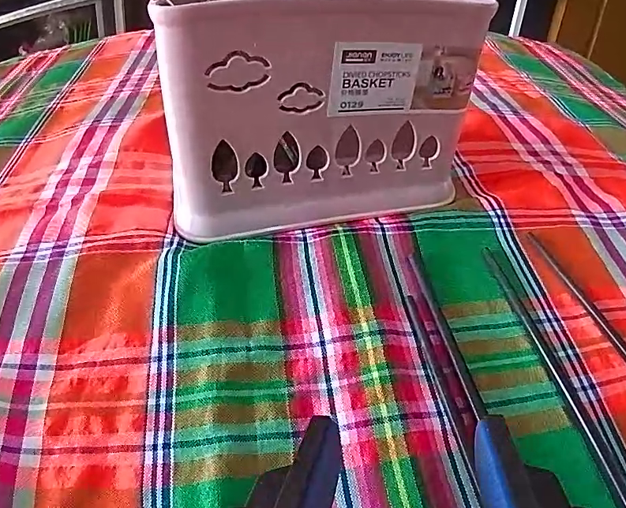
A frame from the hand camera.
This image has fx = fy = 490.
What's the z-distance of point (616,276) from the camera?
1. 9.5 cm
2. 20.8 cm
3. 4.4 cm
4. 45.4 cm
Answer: 2
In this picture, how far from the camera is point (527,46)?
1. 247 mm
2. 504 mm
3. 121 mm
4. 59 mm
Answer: 2
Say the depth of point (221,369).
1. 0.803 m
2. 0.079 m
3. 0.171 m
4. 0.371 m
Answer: 3
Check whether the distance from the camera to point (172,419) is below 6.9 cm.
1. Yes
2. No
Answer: 2
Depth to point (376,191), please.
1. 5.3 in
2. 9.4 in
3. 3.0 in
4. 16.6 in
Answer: 2
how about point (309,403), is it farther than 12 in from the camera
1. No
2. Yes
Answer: 1
